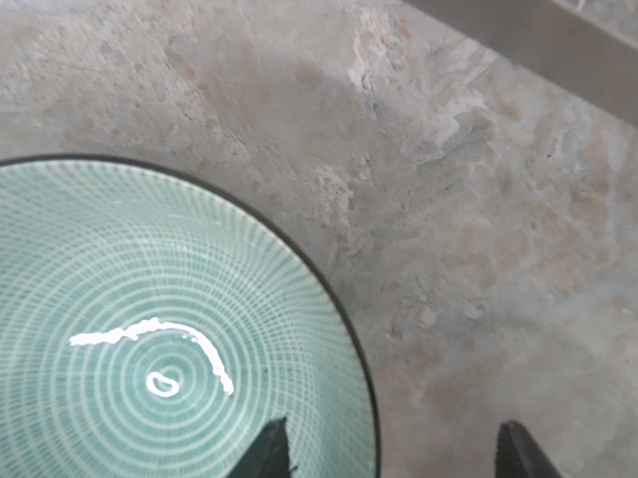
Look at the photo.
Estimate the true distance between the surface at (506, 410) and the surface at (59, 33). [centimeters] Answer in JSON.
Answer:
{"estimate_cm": 18.5}
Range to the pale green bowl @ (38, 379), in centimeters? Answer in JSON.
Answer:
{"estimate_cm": 13.6}
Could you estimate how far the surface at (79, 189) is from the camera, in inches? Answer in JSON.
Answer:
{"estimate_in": 3.8}
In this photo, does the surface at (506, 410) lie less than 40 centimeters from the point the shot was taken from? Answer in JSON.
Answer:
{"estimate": true}
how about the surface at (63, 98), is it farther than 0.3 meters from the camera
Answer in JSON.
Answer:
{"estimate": false}
